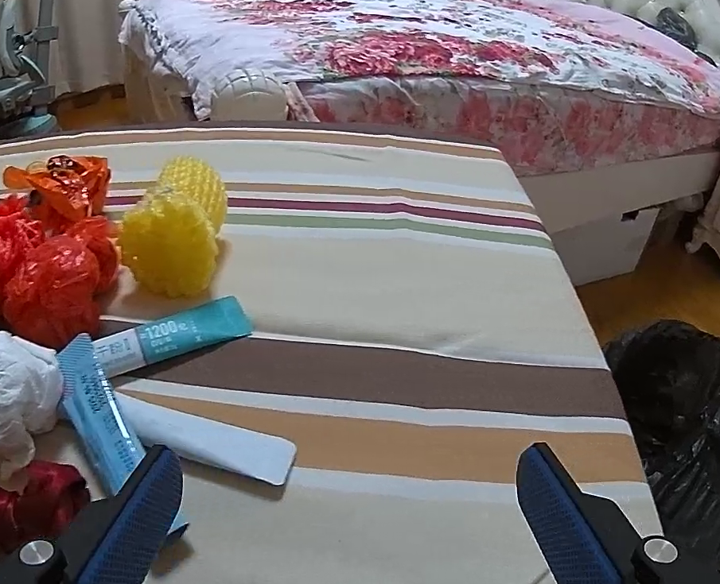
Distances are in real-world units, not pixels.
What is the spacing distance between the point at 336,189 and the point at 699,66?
157.0 cm

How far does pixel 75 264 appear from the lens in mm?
181

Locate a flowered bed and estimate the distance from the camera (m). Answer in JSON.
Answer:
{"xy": [469, 49], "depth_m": 0.746}

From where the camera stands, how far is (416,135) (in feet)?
1.34

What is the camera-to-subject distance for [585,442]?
175 millimetres

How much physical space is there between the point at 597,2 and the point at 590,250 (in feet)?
4.83

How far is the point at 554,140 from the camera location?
0.86m

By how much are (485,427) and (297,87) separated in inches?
20.29

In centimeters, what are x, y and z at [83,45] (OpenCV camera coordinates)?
(-151.5, -140.1, 216.8)

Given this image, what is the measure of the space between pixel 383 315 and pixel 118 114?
2.57m

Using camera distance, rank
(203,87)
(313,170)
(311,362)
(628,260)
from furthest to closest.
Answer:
(628,260) → (203,87) → (313,170) → (311,362)

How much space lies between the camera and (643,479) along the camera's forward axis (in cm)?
16.1

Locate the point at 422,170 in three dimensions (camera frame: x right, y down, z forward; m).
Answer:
(0.045, -0.089, 0.350)

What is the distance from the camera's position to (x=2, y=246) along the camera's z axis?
0.18m

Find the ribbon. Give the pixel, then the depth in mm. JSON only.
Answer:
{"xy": [8, 502], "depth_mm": 117}

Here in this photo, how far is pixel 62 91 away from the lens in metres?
2.27

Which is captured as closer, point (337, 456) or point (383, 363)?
point (337, 456)

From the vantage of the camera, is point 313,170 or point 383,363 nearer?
point 383,363

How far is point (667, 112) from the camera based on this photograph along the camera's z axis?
3.242ft
